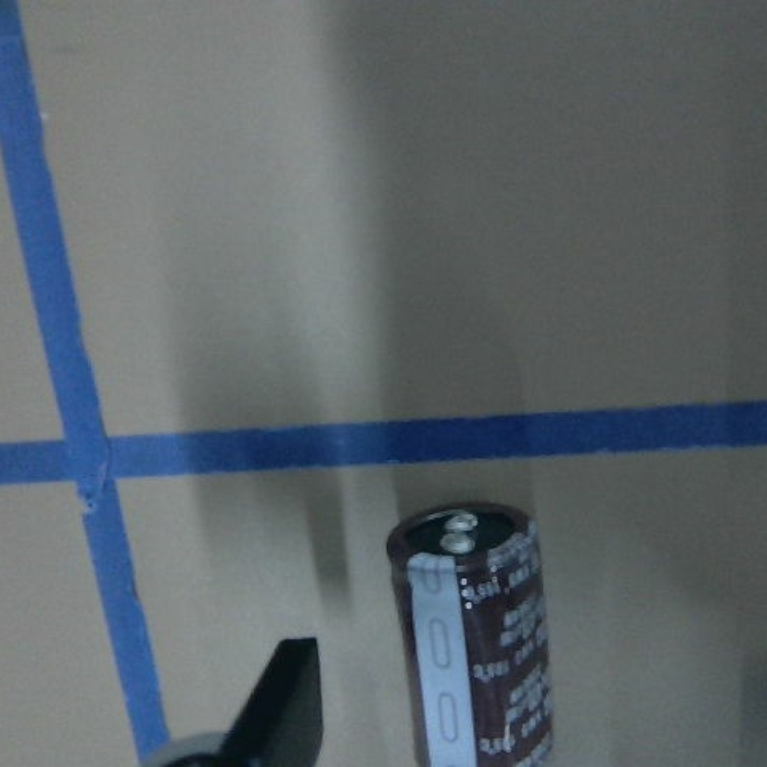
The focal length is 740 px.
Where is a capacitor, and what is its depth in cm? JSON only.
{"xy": [465, 560], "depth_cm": 13.6}
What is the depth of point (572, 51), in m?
0.140
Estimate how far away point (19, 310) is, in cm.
16.1
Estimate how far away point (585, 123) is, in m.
0.143
